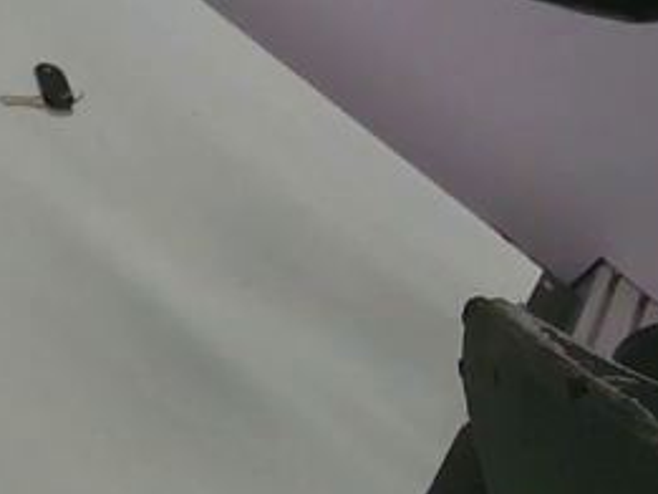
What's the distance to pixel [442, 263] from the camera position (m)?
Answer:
0.770 m.
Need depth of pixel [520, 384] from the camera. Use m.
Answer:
0.130 m.
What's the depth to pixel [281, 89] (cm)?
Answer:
82.6 cm.
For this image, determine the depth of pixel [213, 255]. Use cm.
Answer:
62.9 cm.
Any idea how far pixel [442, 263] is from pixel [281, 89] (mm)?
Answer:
199 mm.
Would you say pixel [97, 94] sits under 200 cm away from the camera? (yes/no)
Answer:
Yes.
